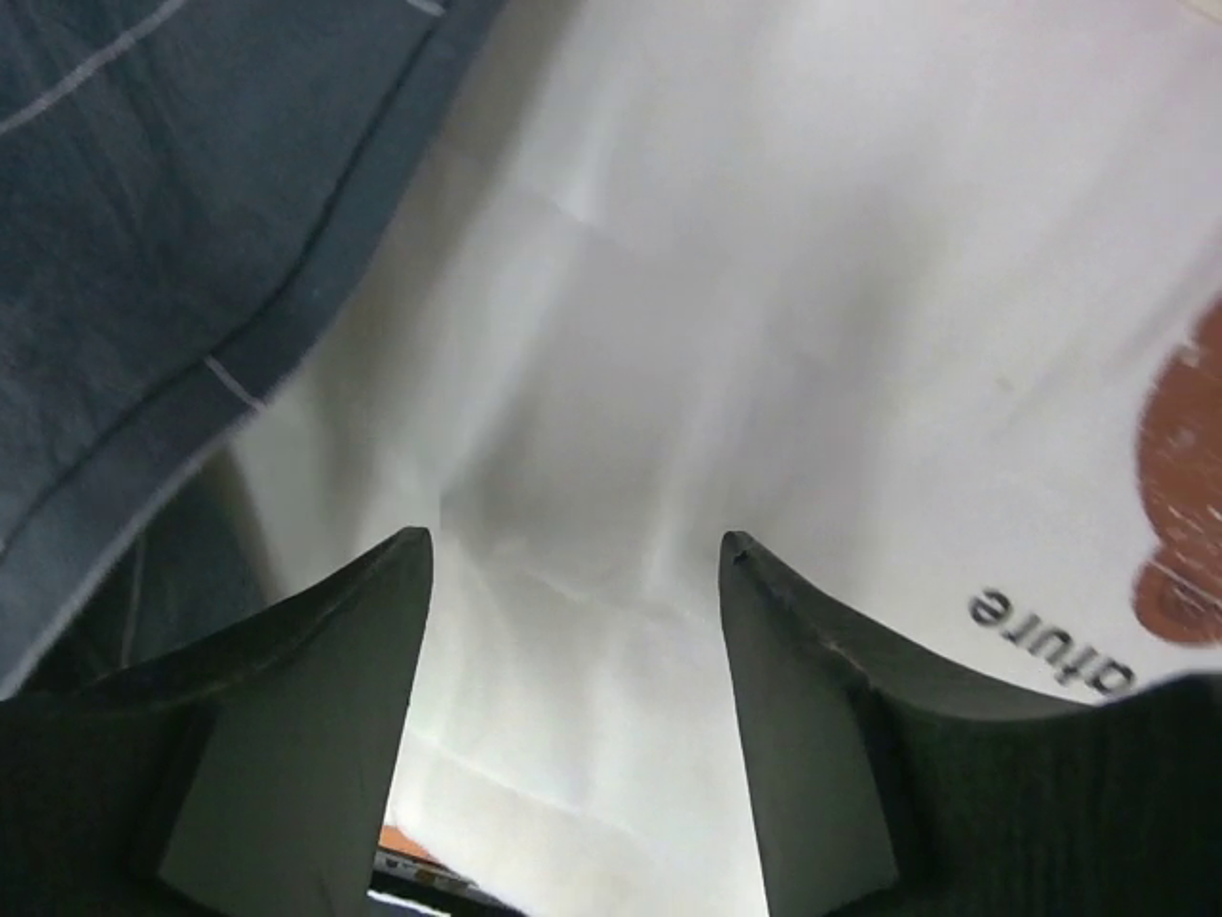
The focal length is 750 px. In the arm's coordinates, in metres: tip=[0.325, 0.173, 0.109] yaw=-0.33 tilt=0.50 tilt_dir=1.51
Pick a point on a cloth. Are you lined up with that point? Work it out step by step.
Cloth: at (833, 277)
Where the gripper would land: (584, 520)
Error right in the picture ≈ 0.046 m
Error up in the picture ≈ 0.053 m
Picture right, in the arm's axes = (cos(yaw), sin(yaw)) = (cos(-0.33), sin(-0.33)) = (0.946, -0.324)
Picture up, in the arm's axes = (-sin(yaw), cos(yaw)) = (0.324, 0.946)
Move = error right × picture right + error up × picture up = 0.046 × (0.946, -0.324) + 0.053 × (0.324, 0.946) = (0.061, 0.035) m
Goal = tip + move = (0.325, 0.173) + (0.061, 0.035) = (0.386, 0.208) m
Distance to move = √(0.061² + 0.035²) = 0.070 m
Lined up (within 0.02 m)? 0.070 ≥ 0.02, so no
